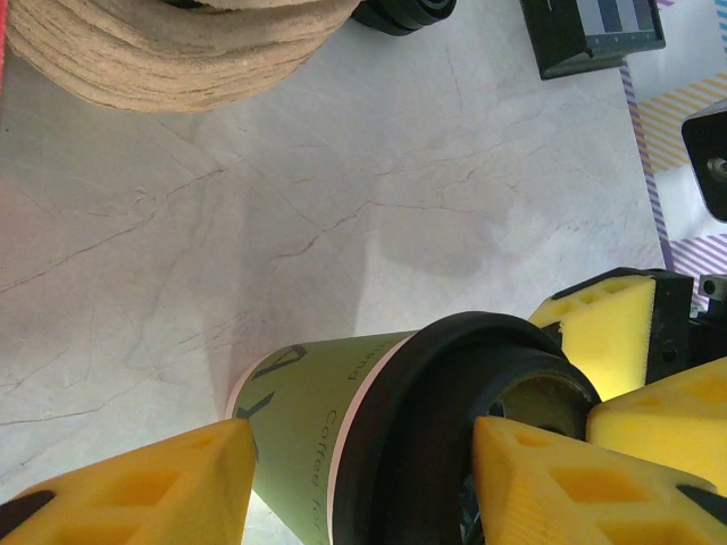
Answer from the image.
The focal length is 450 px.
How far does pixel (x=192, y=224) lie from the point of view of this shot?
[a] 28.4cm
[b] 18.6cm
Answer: [b]
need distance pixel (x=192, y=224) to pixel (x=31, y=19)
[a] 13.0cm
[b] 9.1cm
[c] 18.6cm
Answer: [b]
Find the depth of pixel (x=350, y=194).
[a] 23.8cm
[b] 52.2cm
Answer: [a]
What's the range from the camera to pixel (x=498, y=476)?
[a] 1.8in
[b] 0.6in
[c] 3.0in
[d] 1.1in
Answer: [c]
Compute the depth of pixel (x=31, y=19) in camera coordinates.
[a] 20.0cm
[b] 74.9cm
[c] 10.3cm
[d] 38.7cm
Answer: [c]
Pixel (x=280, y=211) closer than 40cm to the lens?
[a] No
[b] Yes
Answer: [b]
